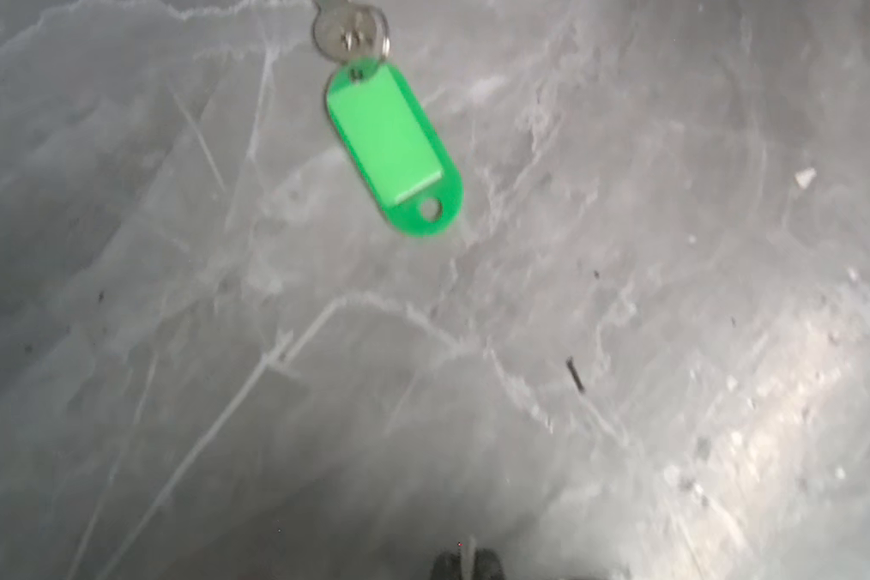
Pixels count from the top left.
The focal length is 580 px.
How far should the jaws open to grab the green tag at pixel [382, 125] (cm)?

2.2 cm

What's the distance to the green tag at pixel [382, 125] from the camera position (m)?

0.152 m

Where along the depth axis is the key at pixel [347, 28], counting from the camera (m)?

0.157 m

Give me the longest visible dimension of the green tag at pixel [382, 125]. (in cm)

4.9 cm

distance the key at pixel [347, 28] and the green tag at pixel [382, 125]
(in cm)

2.8 cm

